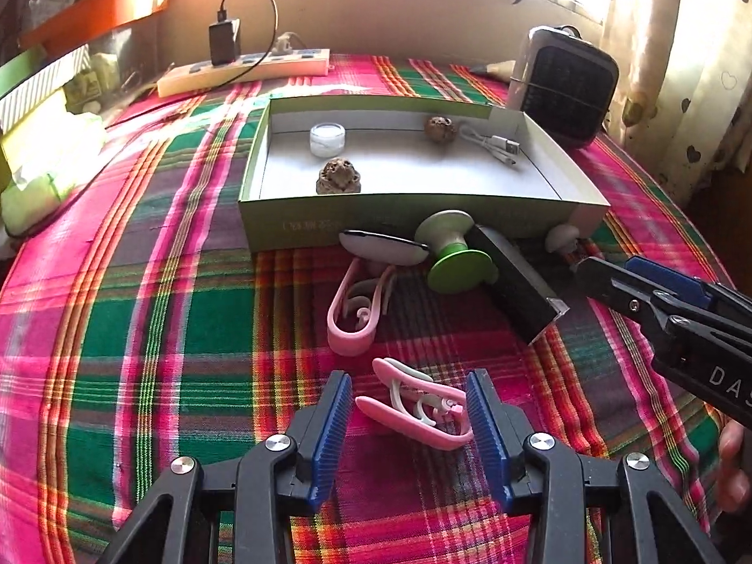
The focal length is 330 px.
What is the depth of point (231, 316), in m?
0.147
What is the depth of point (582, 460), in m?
0.070
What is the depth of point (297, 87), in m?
0.319
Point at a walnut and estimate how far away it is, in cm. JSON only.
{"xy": [337, 177], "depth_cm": 17.9}
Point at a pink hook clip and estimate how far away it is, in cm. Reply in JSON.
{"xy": [444, 400], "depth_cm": 12.8}
